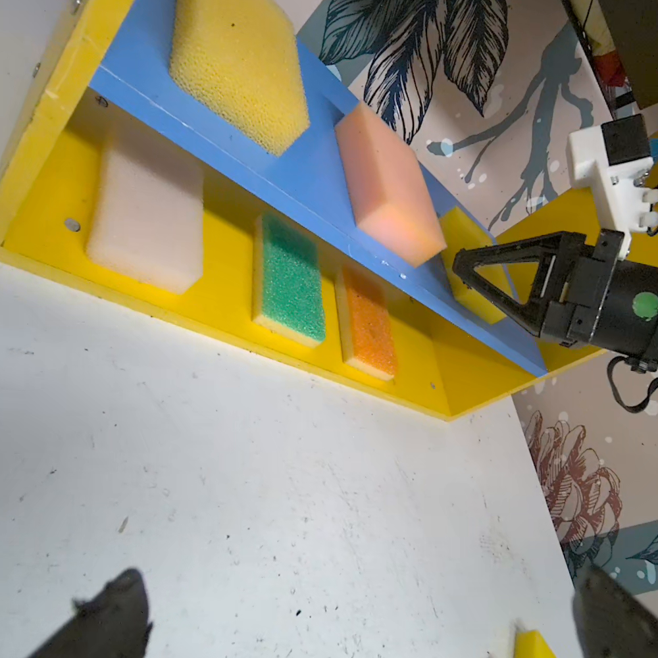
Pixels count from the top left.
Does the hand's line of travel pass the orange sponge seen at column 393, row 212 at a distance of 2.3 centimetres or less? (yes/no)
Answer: No.
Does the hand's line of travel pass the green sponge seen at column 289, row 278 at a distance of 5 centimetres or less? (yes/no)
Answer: No.
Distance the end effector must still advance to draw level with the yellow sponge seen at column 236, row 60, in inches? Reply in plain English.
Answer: Along the gripper's pointing direction, the yellow sponge seen at column 236, row 60 lies ahead of the fingertips by 7.7 inches.
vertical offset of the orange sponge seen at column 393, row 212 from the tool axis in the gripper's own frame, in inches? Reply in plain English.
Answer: The gripper's vertical error to the orange sponge seen at column 393, row 212, expressed in its own frame, is 0.9 inches up.
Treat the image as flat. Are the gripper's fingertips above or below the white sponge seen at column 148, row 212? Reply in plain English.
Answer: The gripper's fingertips appear below the white sponge seen at column 148, row 212 in the image.
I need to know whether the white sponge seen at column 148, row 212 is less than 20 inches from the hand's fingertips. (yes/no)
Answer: Yes.
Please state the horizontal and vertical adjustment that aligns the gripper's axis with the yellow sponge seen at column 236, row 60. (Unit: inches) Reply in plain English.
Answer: The alignment correction needed for the yellow sponge seen at column 236, row 60 in the end effector's frame is 2.3 inches left and 4.0 inches up.
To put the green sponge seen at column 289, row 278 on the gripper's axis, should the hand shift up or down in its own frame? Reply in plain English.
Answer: For pointing at the green sponge seen at column 289, row 278, the required vertical shift in the tool frame is down.
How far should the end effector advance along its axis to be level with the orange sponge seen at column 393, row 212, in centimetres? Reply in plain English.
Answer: Moving straight along its axis, the tool tip reaches the level of the orange sponge seen at column 393, row 212 after 23.8 centimetres.
